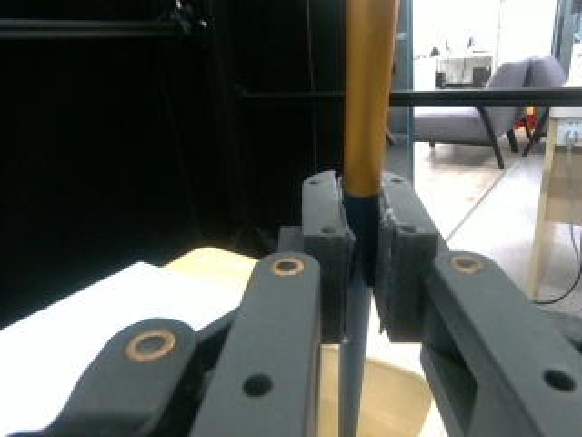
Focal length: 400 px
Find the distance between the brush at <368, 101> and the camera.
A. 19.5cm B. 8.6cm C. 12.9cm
B
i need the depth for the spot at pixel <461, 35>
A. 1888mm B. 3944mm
B
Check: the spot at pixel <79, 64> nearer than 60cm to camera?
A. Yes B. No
B
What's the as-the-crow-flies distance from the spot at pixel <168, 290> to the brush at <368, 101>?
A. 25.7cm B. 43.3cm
B
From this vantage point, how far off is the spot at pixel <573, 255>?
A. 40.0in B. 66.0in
B
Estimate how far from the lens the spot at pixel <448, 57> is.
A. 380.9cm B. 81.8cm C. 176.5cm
A
